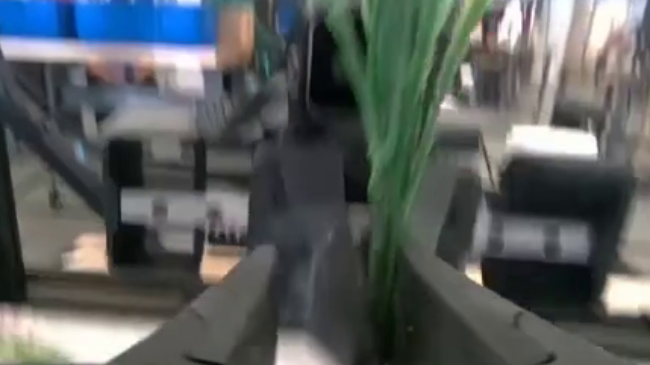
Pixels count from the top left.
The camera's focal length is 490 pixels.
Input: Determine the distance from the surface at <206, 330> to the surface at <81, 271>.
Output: about 556 millimetres
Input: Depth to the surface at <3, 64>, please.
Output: about 433 millimetres
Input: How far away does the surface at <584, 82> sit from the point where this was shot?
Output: about 4097 millimetres
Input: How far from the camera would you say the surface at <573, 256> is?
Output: about 186 millimetres
